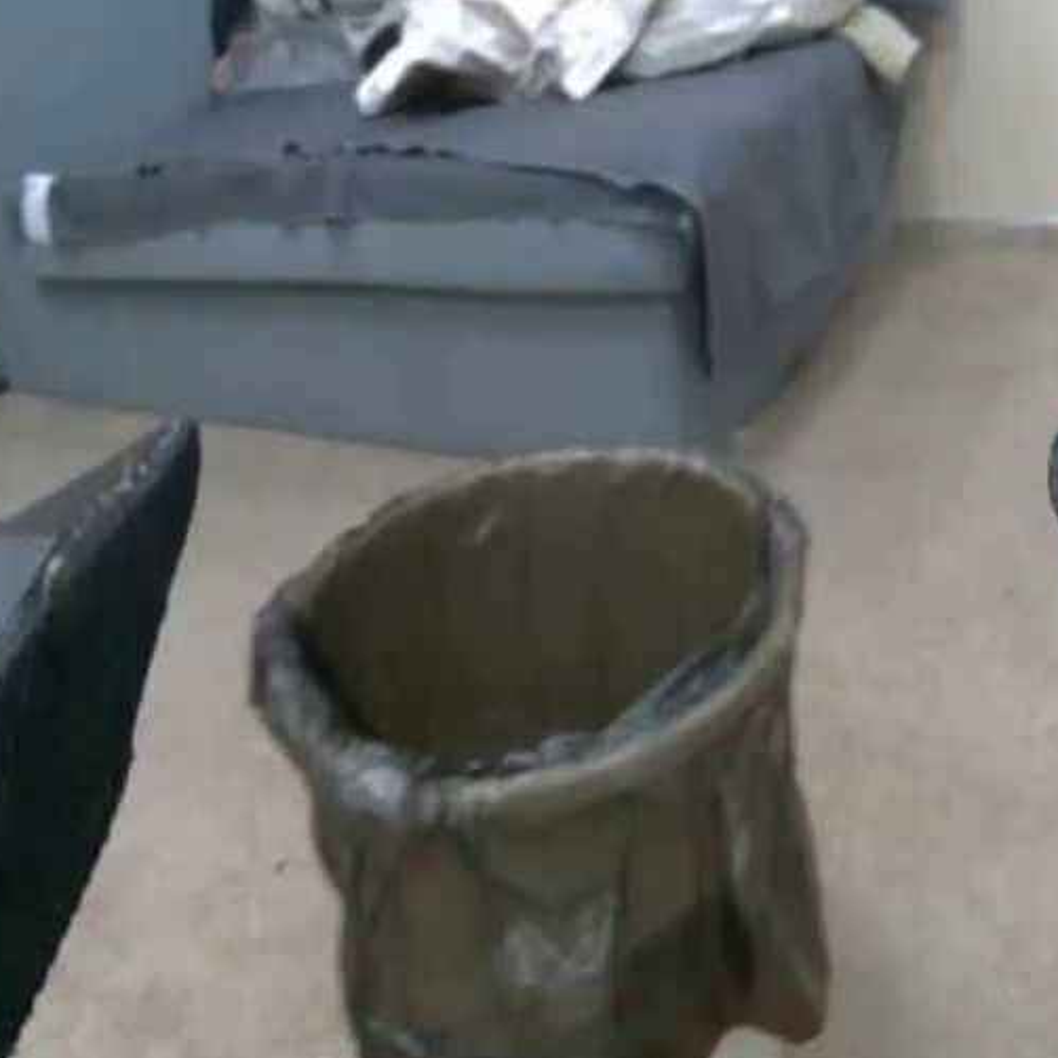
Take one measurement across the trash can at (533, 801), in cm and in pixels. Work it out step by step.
Physical size ≈ 20.9 cm
Edge pixels: (310, 812), (800, 788)
Size in pixels = √((800 - 310)² + (812 - 788)²) = 491 px
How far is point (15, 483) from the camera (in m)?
1.553
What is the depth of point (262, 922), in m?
0.734
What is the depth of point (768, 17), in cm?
124.5
